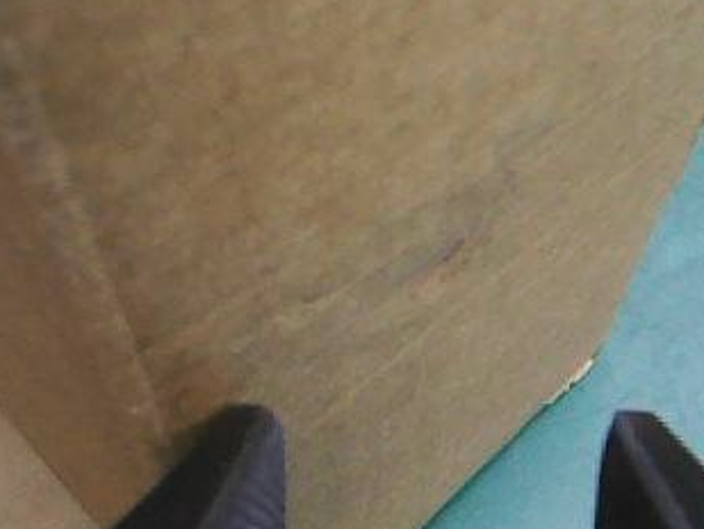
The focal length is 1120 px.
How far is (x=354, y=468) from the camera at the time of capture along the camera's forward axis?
0.166 metres

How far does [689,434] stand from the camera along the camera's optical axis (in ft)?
0.791

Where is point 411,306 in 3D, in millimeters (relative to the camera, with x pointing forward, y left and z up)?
(138, -7, -5)

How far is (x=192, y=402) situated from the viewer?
11.6 centimetres

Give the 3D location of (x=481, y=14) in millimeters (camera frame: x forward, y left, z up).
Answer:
(102, -12, 23)

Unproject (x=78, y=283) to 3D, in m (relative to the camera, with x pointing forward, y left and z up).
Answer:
(0.092, 0.022, -0.001)

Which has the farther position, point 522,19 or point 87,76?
point 522,19

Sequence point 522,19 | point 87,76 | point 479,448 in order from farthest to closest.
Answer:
1. point 479,448
2. point 522,19
3. point 87,76

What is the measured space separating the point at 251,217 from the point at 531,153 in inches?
1.80

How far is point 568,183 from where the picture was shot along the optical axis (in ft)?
0.486

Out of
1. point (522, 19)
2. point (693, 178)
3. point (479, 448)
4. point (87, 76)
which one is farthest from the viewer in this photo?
point (693, 178)

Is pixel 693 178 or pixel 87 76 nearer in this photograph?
pixel 87 76

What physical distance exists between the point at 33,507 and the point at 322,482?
0.107m

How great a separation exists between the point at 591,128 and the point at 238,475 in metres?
0.066

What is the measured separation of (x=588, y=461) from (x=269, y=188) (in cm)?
16.1

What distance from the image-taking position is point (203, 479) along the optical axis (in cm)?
10.2

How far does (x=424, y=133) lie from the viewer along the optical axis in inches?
4.34

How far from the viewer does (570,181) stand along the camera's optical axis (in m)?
0.148

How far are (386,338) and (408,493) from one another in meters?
0.067

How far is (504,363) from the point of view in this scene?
0.186m

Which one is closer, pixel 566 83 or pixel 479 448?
pixel 566 83

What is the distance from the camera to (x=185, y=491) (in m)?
0.100
